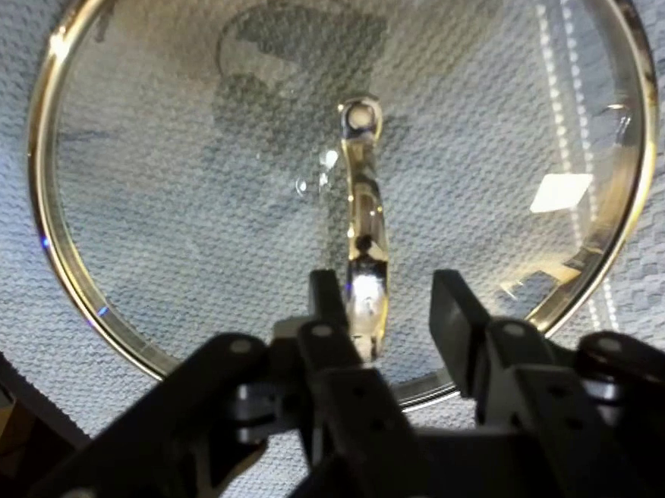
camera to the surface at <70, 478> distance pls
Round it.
8 cm
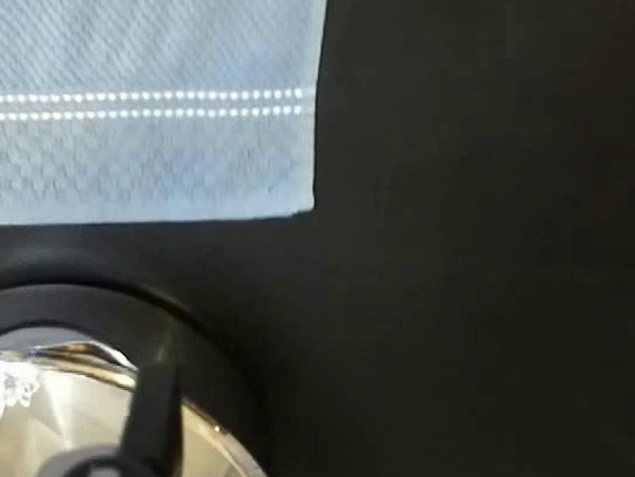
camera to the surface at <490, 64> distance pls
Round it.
44 cm
